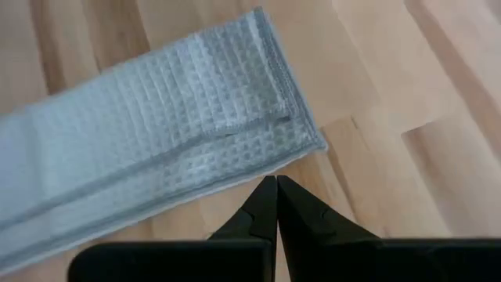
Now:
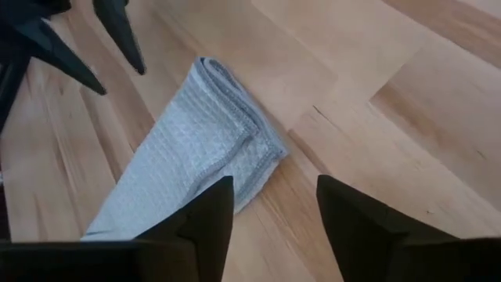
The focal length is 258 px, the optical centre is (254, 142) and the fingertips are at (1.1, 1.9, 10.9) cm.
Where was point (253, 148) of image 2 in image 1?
[286, 130]
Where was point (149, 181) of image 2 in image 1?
[124, 110]
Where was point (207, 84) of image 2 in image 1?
[263, 43]
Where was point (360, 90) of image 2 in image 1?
[395, 122]
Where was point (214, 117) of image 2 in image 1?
[250, 79]
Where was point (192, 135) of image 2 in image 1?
[208, 84]
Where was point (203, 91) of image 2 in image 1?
[255, 47]
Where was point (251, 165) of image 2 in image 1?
[280, 146]
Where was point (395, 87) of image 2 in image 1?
[423, 133]
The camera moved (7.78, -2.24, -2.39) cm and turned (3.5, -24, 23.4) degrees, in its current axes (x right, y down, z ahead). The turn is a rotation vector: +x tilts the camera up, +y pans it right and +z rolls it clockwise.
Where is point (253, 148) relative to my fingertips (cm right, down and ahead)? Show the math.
In image 1: (286, 130)
Lens distortion: small
With the camera's turn undone = (286, 130) rotated by (-3.5, 24, -23.4) degrees = (400, 107)
Parallax in x = 400 - 253 = 147 px
Pixels from centre = 400 - 254 = 146 px
Depth = (focal length · move right - pixels from centre · move ahead) / parallax = (258 · 7.78 - 146 · (-2.39)) / 147 = (2007.24 - (-348.94)) / 147 = 2356.18 / 147 = 16.0 cm
Right of the camera = (x - centre x) · depth / focal length = (253 - 254) · 16.0 / 258 = -0.1 cm
Down from the camera = (y - centre y) · depth / focal length = (148 - 142) · 16.0 / 258 = 0.4 cm
From the fingertips = (right, down, depth) - fingertips = (-0.1, 0.4, 16.0) - (1.1, 1.9, 10.9) = (-1.2, -1.5, 5.1) cm
Between the fingers? no
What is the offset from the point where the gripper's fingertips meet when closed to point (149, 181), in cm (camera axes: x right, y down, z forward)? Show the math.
In image 1: (124, 110)
Lens distortion: small
With the camera's turn undone = (124, 110) rotated by (-3.5, 24, -23.4) degrees = (240, 156)
Parallax in x = 240 - 149 = 91 px
Pixels from centre = 240 - 254 = -14 px
Depth = (focal length · move right - pixels from centre · move ahead) / parallax = (258 · 7.78 - (-14) · (-2.39)) / 91 = (2007.24 - 33.46) / 91 = 1973.78 / 91 = 21.7 cm
Right of the camera = (x - centre x) · depth / focal length = (149 - 254) · 21.7 / 258 = -8.8 cm
Down from the camera = (y - centre y) · depth / focal length = (181 - 142) · 21.7 / 258 = 3.3 cm
From the fingertips = (right, down, depth) - fingertips = (-8.8, 3.3, 21.7) - (1.1, 1.9, 10.9) = (-9.9, 1.4, 10.8) cm
Between the fingers? no
